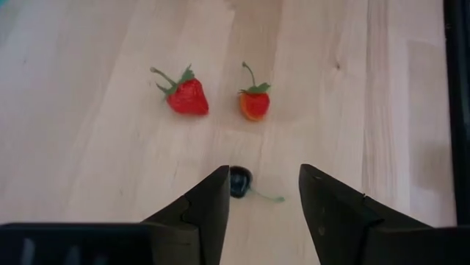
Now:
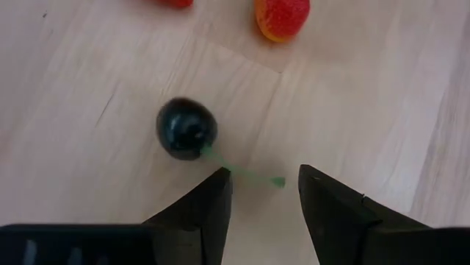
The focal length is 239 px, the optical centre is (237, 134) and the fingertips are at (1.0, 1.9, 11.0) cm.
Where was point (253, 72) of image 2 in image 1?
[247, 137]
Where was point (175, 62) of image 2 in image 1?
[205, 142]
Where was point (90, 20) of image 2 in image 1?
[160, 131]
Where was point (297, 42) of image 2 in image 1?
[267, 116]
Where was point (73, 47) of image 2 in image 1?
[154, 147]
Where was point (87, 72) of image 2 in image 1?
[162, 158]
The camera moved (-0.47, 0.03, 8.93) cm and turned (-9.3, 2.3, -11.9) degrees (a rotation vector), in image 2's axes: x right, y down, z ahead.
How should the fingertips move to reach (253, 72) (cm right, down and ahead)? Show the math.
Match in image 1: (247, 137)
Lens distortion: small
Without the rotation = (247, 137) rotated by (9.3, -2.3, 11.9) degrees = (241, 99)
Disparity in y = 99 - 72 = 27 px
Pixels from centre = 99 - 134 = -35 px
Depth = (focal length · move down - pixels from centre · move ahead) / disparity = (239 · 0.03 - (-35) · 8.93) / 27 = (7.17 - (-312.55)) / 27 = 319.72 / 27 = 11.8 cm
Right of the camera = (x - centre x) · depth / focal length = (253 - 237) · 11.8 / 239 = 0.8 cm
Down from the camera = (y - centre y) · depth / focal length = (72 - 134) · 11.8 / 239 = -3.1 cm
From the fingertips = (right, down, depth) - fingertips = (0.8, -3.1, 11.8) - (1.0, 1.9, 11.0) = (-0.2, -5.0, 0.8) cm
Is that point where the fingertips would close? no
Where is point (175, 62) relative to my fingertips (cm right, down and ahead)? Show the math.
Match in image 1: (205, 142)
Lens distortion: small
Without the rotation = (205, 142) rotated by (9.3, -2.3, 11.9) degrees = (198, 95)
Disparity in y = 95 - 62 = 33 px
Pixels from centre = 95 - 134 = -39 px
Depth = (focal length · move down - pixels from centre · move ahead) / disparity = (239 · 0.03 - (-39) · 8.93) / 33 = (7.17 - (-348.27)) / 33 = 355.44 / 33 = 10.8 cm
Right of the camera = (x - centre x) · depth / focal length = (175 - 237) · 10.8 / 239 = -2.8 cm
Down from the camera = (y - centre y) · depth / focal length = (62 - 134) · 10.8 / 239 = -3.3 cm
From the fingertips = (right, down, depth) - fingertips = (-2.8, -3.3, 10.8) - (1.0, 1.9, 11.0) = (-3.8, -5.2, -0.2) cm
Is that point where the fingertips would close? no
